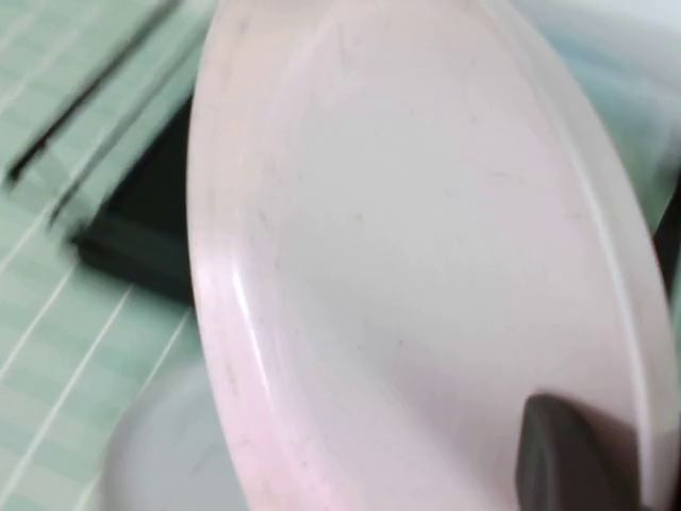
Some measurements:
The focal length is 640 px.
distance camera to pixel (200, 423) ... 17 in
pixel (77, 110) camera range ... 18 in
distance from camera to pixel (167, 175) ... 22 in
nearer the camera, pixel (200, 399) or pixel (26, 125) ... pixel (200, 399)
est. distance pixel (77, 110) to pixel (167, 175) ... 4 in
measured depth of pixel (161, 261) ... 20 in
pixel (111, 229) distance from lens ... 20 in
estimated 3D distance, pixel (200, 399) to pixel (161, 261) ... 5 in
